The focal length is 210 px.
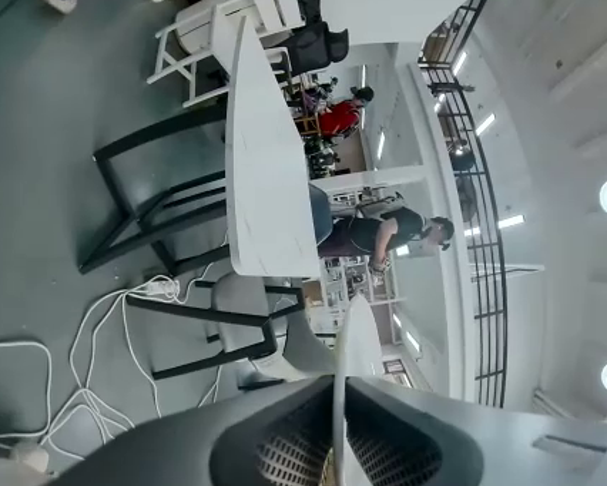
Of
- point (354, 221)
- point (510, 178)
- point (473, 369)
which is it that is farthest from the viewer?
point (510, 178)

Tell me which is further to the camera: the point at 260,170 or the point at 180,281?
the point at 180,281

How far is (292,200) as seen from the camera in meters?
0.708

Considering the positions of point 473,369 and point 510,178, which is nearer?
point 473,369

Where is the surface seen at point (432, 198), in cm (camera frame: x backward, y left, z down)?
(-311.2, -205.0, -77.5)

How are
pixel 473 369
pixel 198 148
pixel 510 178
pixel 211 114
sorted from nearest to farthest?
1. pixel 211 114
2. pixel 198 148
3. pixel 473 369
4. pixel 510 178

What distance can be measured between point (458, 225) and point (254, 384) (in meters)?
3.496

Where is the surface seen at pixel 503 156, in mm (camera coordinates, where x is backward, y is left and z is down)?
(-3692, -4561, -2272)

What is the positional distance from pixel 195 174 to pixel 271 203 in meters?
1.131

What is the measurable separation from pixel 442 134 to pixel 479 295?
2965mm

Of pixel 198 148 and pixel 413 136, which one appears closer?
pixel 198 148

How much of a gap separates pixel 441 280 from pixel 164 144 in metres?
3.789

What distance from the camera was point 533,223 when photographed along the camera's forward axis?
3134 mm

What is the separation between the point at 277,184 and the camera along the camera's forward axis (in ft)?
1.845

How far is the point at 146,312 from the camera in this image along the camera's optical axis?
0.860 m

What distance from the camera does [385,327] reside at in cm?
560.7

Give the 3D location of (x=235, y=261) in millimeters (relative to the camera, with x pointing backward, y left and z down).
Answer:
(-317, 99, 26)

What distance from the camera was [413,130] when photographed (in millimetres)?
3334

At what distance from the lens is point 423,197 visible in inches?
133.44

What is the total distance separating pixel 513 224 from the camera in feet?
12.424

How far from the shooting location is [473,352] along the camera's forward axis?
267.5 cm

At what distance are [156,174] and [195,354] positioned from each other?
3.162 ft

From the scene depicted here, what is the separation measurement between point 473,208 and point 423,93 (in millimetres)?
2332
